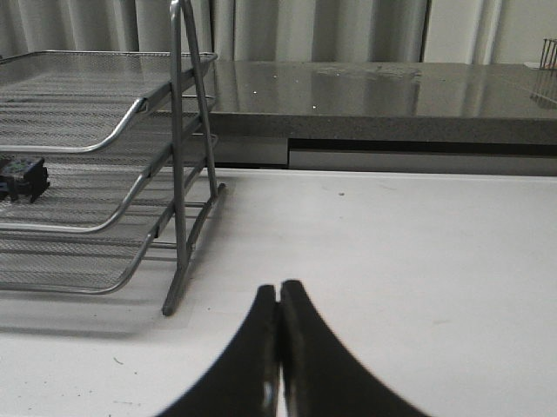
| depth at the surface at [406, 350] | 0.349 m |
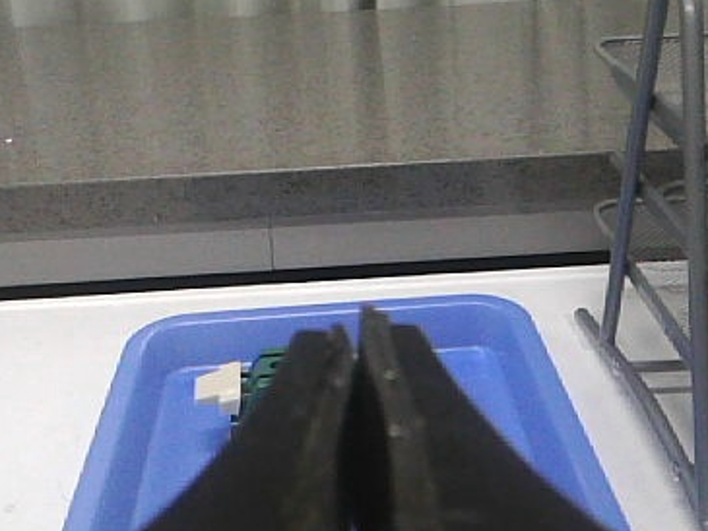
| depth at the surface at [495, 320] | 0.638 m |
